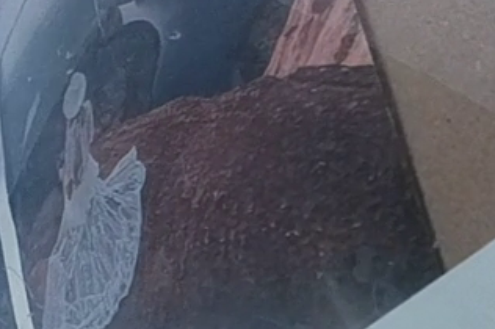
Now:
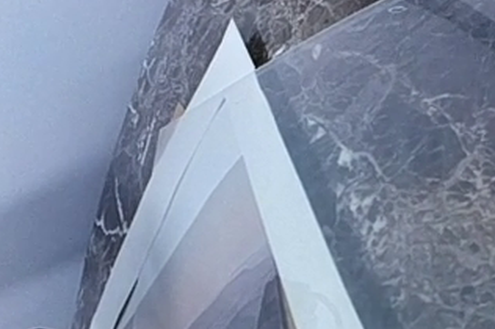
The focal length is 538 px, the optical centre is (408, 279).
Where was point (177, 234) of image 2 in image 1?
out of view
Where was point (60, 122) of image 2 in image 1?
out of view
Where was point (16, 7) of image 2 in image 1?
out of view
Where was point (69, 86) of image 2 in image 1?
out of view
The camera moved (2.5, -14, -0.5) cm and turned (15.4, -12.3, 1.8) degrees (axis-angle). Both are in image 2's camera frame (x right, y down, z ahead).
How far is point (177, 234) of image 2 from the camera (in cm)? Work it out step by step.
Match in image 1: out of view, so can't triangulate
Depth ≈ 26.6 cm
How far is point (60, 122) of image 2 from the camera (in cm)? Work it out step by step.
Match in image 1: out of view, so can't triangulate
Depth ≈ 46.0 cm
